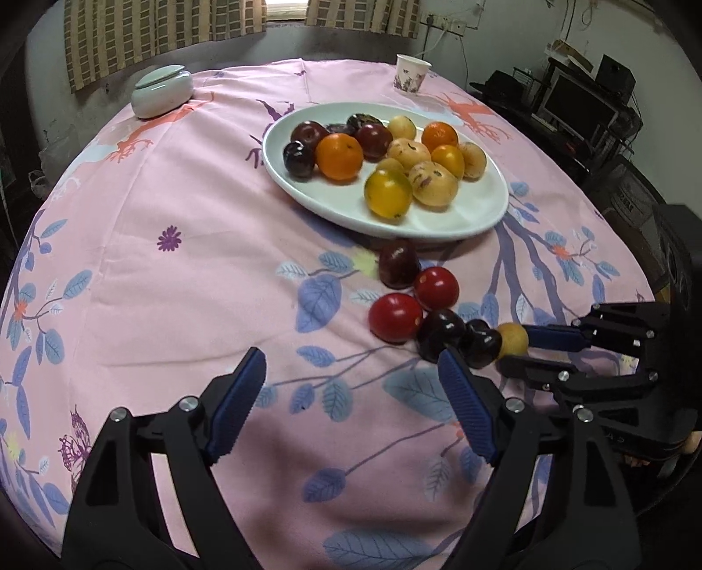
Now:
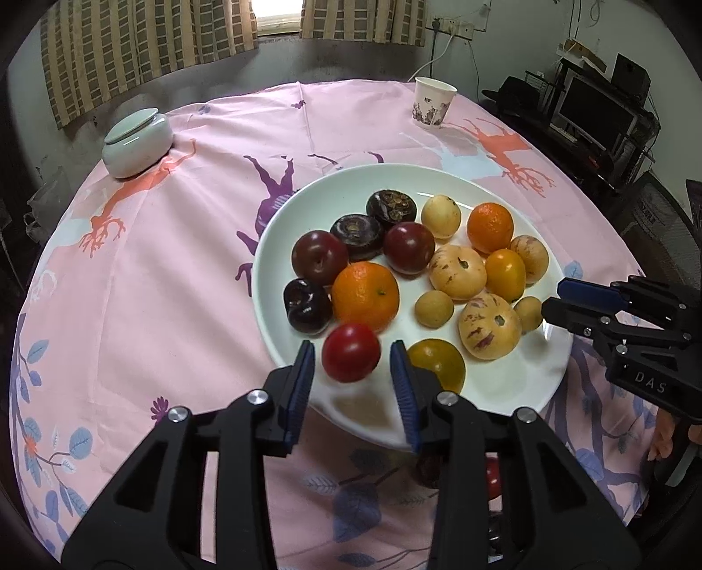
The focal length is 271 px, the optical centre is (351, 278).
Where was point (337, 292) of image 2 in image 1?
[319, 149]
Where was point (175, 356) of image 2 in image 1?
[191, 202]
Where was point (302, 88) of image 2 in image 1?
[303, 63]
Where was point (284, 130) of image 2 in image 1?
[288, 89]
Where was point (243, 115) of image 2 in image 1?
[253, 78]
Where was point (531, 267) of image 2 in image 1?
[469, 159]
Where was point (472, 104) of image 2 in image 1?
[450, 83]
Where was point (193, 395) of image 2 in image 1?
[202, 219]
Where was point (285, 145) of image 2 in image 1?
[288, 97]
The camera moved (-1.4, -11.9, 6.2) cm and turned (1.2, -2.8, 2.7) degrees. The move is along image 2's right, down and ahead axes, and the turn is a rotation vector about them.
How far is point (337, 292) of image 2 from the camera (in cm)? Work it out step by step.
In image 1: (319, 149)
Lens distortion: too large to triangulate
Depth by eye ≈ 16.0 cm
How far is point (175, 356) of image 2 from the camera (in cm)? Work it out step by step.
In image 1: (191, 202)
Lens distortion: too large to triangulate
Depth by eye ≈ 16.4 cm
